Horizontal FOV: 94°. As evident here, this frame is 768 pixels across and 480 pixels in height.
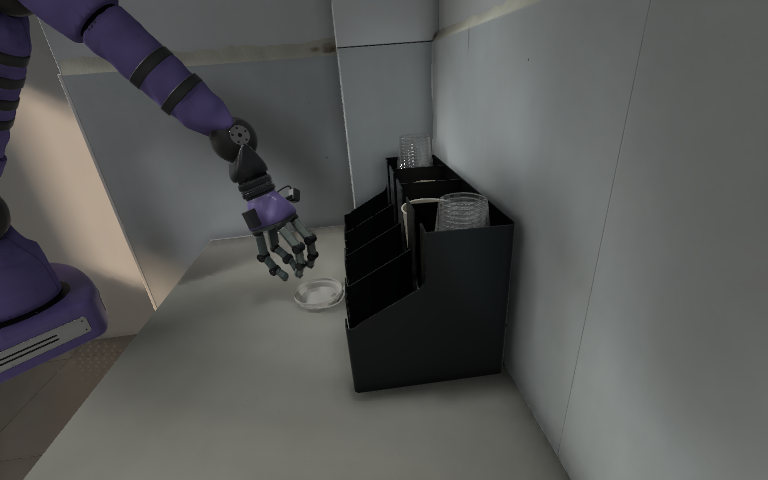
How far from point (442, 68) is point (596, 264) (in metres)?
0.484

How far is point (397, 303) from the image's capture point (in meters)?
0.423

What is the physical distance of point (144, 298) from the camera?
2.033 meters

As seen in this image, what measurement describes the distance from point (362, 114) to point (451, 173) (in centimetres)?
23.0

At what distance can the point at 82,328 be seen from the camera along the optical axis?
634mm

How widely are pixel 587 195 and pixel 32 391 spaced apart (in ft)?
8.298

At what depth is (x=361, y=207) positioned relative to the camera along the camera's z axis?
79.1 centimetres

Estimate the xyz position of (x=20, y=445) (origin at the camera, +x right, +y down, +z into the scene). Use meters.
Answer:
(-1.516, 0.857, 1.489)

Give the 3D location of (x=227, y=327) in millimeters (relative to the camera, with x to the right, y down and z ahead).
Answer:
(-274, 153, 626)

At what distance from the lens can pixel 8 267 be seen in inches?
22.76

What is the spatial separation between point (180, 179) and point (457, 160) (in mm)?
714

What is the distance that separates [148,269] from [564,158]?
42.65 inches

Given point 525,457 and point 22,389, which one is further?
point 22,389

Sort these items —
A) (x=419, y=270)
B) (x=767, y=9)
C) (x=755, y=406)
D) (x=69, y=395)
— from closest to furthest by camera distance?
1. (x=767, y=9)
2. (x=755, y=406)
3. (x=419, y=270)
4. (x=69, y=395)

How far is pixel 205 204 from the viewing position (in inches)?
37.28

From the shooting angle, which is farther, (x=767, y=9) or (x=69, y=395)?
(x=69, y=395)

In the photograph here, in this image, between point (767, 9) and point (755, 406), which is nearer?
point (767, 9)

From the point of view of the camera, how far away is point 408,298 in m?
0.421

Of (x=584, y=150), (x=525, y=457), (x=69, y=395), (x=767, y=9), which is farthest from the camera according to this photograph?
(x=69, y=395)

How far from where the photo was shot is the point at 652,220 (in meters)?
0.226

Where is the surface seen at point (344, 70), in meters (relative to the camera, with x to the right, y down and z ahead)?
(-0.076, -0.325, 0.685)

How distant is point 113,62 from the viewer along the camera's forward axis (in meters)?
0.505

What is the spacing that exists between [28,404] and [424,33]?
2.341m
